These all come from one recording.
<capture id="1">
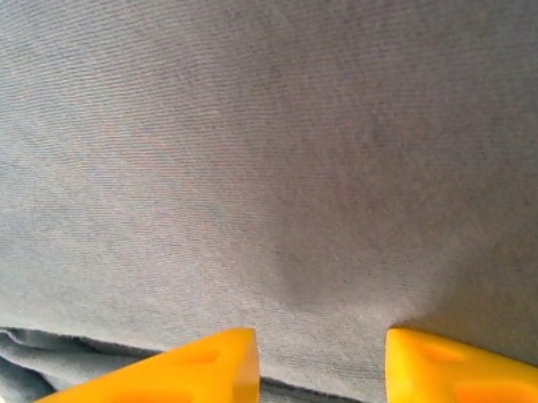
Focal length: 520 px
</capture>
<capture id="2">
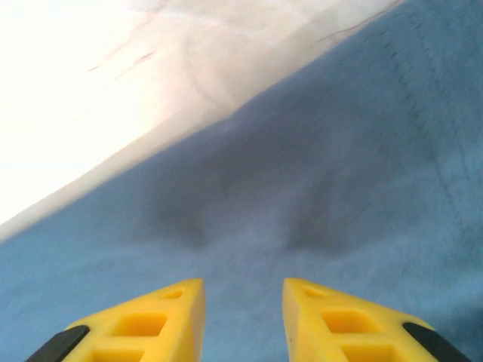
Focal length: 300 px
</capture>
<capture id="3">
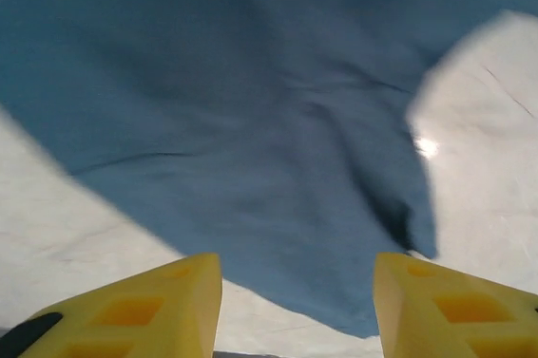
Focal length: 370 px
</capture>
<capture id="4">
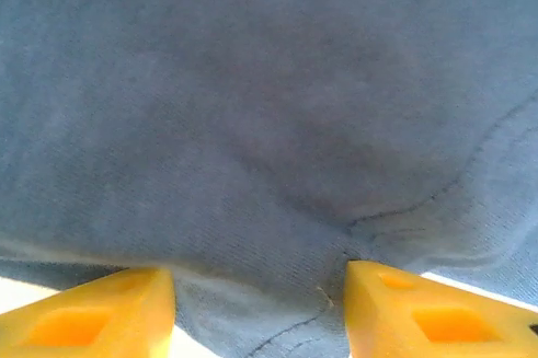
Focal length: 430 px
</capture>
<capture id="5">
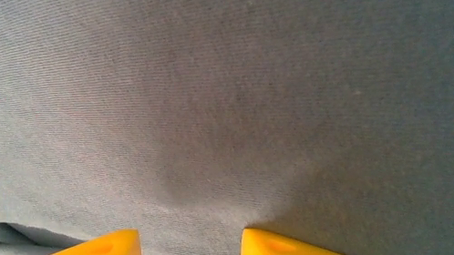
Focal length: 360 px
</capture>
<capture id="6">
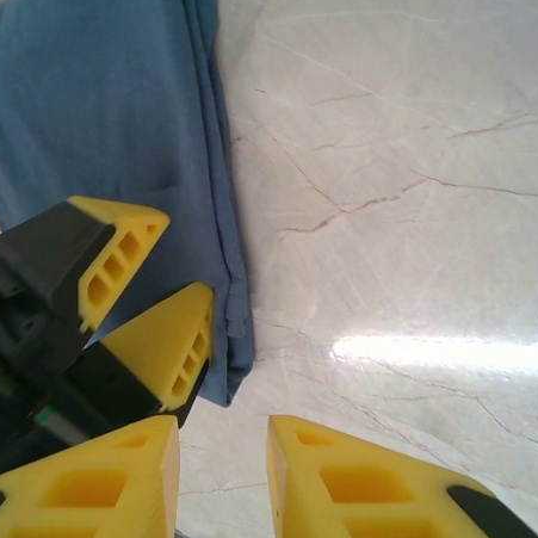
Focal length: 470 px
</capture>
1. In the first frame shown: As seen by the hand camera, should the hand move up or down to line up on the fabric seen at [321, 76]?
up
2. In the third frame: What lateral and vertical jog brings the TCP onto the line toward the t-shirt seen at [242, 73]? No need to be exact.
1 inch to the left; 1 inch up
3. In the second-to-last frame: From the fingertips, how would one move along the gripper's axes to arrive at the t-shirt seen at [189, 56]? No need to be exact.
0 inches to the left; 2 inches up; 0 inches back
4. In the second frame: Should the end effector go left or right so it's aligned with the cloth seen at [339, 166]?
right
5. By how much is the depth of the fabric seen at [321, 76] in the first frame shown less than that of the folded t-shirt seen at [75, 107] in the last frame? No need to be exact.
7 inches
